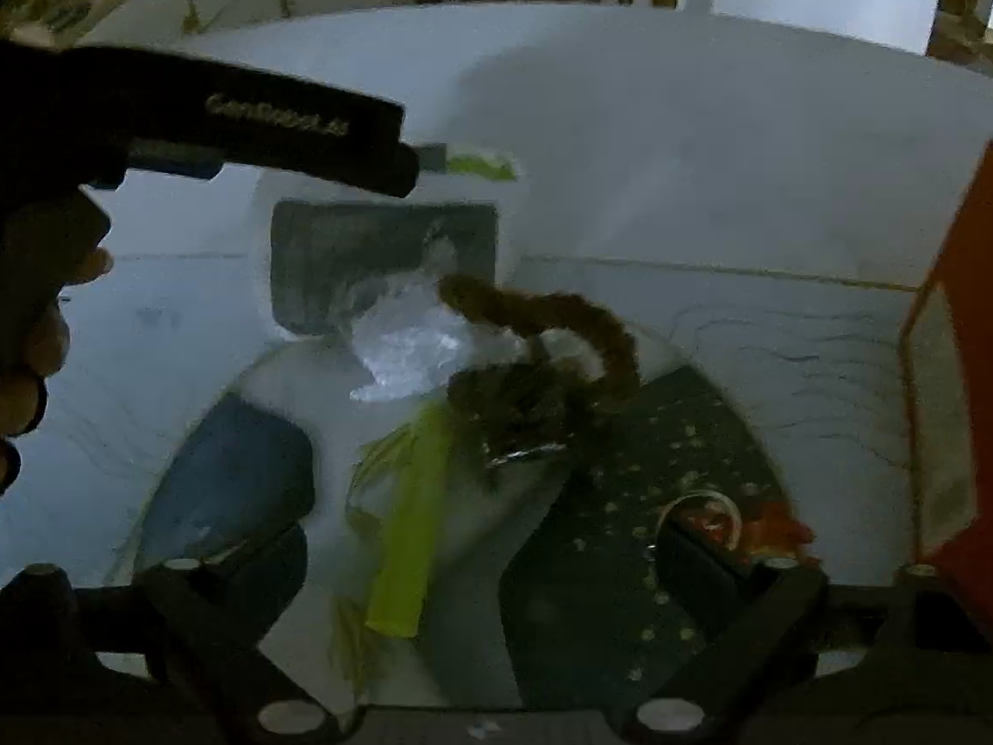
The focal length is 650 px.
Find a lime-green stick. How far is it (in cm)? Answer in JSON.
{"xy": [418, 500], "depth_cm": 22.2}
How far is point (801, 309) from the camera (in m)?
0.26
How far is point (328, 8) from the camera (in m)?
1.06
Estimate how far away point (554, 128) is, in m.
0.35
